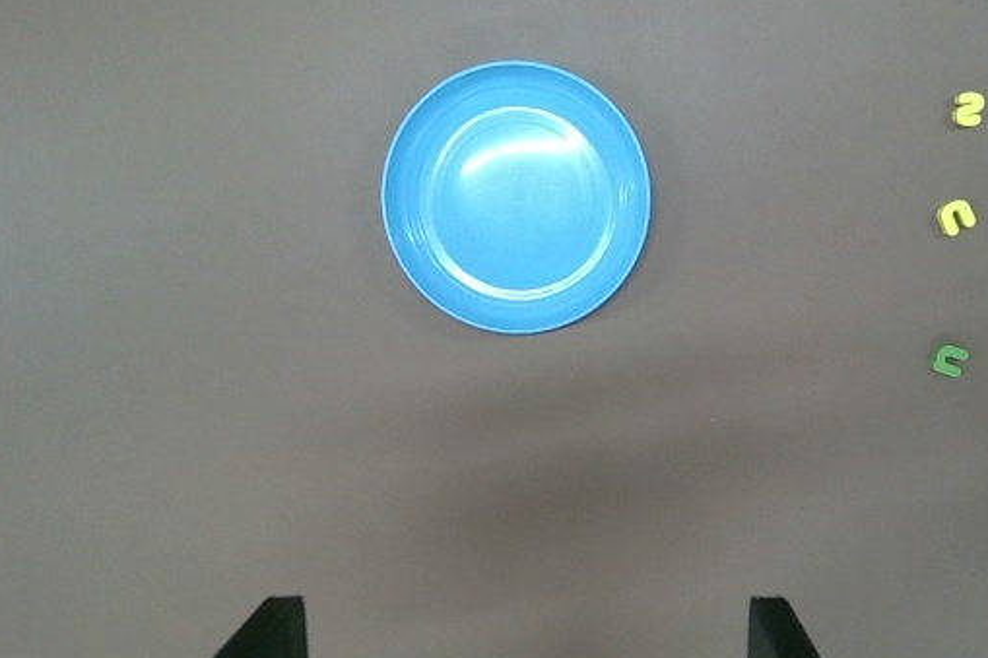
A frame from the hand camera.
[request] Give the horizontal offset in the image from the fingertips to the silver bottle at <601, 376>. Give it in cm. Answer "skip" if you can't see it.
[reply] skip
